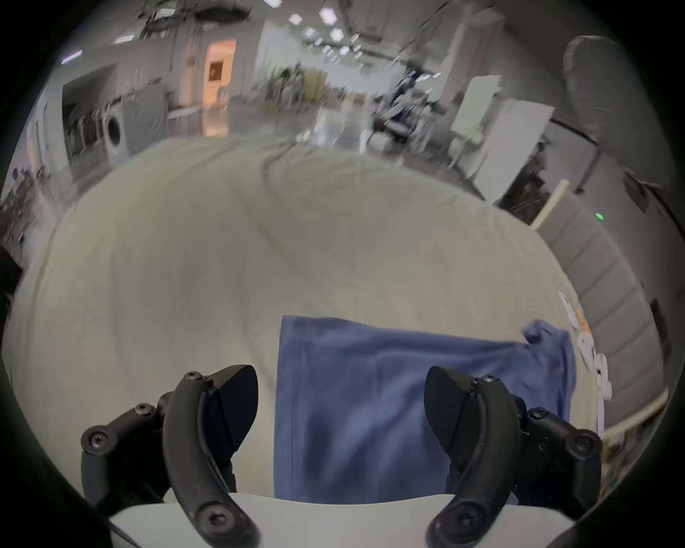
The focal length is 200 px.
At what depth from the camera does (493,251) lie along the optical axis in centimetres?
41.2

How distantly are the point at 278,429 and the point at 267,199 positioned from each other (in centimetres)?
33.7

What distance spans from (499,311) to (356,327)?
0.889 ft

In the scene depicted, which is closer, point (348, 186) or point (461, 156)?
point (348, 186)

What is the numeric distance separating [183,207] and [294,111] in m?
5.156

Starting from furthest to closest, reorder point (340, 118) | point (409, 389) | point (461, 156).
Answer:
point (340, 118) > point (461, 156) > point (409, 389)

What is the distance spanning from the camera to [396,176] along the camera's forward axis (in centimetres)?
53.9

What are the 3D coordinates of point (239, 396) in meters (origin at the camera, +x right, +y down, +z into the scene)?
(-0.050, 0.059, 0.079)

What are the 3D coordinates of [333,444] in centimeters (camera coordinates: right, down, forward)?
(-0.8, 13.9, 12.9)

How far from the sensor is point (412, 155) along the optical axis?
2741 millimetres

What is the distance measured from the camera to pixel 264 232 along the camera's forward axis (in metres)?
0.276

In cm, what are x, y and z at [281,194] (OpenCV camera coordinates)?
(-11.5, -15.1, 35.0)

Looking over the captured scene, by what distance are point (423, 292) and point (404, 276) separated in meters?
0.035

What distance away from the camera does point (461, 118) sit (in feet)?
8.638

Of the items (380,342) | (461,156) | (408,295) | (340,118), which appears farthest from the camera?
(340,118)

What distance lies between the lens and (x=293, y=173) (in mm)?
415

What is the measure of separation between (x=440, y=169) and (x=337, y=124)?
214.4 centimetres

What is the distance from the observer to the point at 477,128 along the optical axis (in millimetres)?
2256

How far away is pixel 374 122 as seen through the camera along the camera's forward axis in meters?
2.953

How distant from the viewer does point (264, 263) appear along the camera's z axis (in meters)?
0.241

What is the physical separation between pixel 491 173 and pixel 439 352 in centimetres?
326.3

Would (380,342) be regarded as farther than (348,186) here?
No
